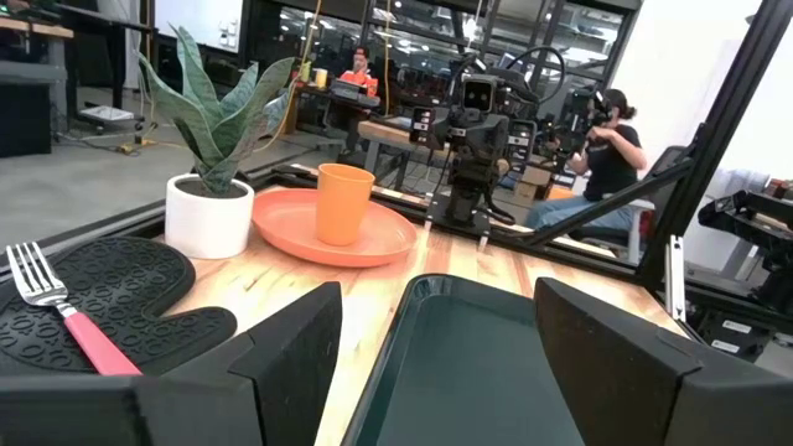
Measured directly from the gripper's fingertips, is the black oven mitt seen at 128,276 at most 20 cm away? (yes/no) no
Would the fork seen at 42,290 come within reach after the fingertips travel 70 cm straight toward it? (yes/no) yes
